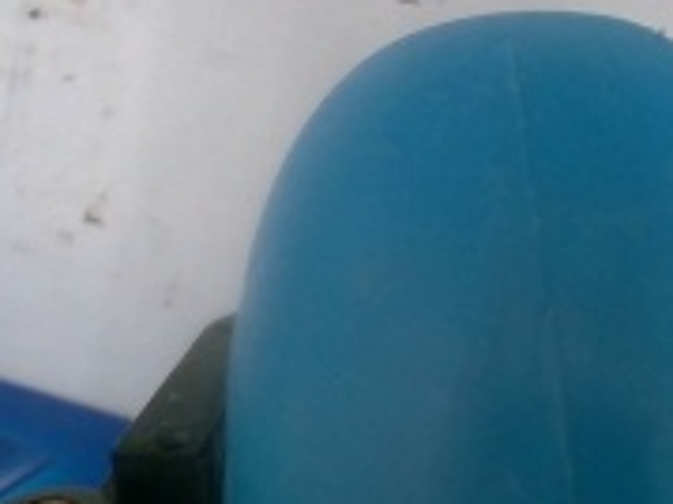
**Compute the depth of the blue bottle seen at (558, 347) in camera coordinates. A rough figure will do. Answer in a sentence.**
Seen from the camera, the blue bottle seen at (558, 347) lies at a depth of 0.07m.

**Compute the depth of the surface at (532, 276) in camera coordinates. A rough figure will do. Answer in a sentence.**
Seen from the camera, the surface at (532, 276) lies at a depth of 0.07m.

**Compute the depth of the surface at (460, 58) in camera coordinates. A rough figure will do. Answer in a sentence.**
Seen from the camera, the surface at (460, 58) lies at a depth of 0.09m.

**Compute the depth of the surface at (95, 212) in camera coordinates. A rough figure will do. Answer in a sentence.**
Seen from the camera, the surface at (95, 212) lies at a depth of 0.33m.

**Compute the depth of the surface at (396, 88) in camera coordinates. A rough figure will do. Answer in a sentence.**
Seen from the camera, the surface at (396, 88) lies at a depth of 0.09m.

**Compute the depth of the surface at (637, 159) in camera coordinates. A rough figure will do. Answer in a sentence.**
Seen from the camera, the surface at (637, 159) lies at a depth of 0.08m.

